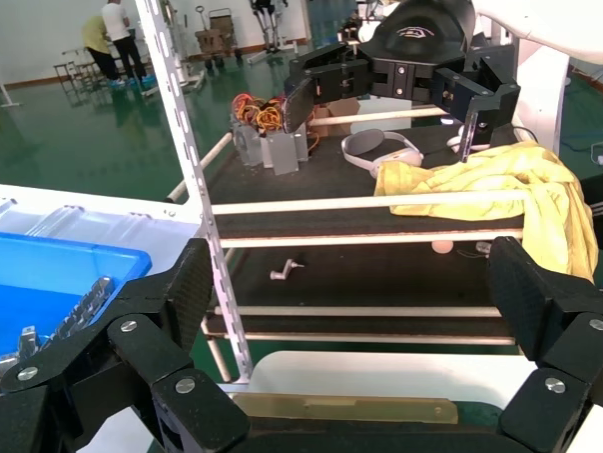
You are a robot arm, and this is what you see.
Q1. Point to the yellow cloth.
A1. [508, 184]

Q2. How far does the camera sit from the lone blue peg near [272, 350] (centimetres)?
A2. Lone blue peg not found

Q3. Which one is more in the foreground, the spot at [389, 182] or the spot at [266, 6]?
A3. The spot at [389, 182]

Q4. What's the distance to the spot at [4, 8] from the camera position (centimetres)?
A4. 574.1 cm

